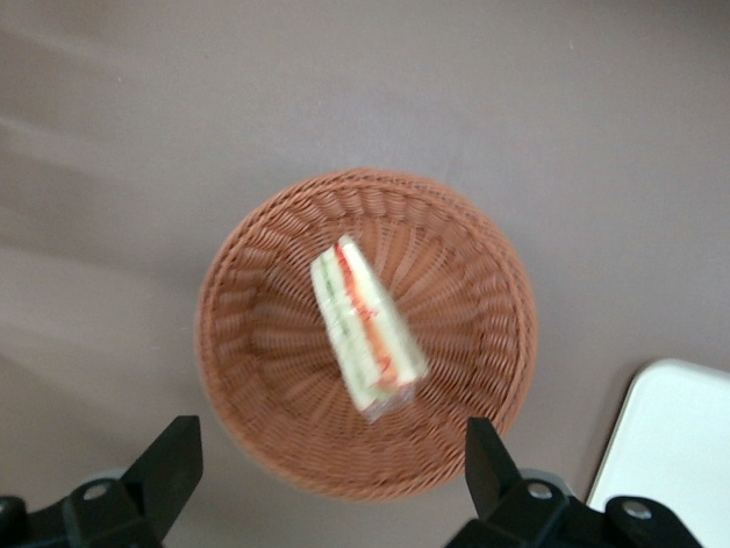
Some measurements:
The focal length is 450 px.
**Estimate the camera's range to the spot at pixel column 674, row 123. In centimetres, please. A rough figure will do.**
42 centimetres

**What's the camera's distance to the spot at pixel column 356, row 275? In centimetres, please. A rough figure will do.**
37 centimetres

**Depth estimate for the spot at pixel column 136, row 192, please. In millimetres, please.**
430 millimetres

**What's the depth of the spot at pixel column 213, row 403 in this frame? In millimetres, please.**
397 millimetres

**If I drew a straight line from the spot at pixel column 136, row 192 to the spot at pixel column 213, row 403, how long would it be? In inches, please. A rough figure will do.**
8 inches

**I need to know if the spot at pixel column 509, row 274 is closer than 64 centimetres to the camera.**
Yes

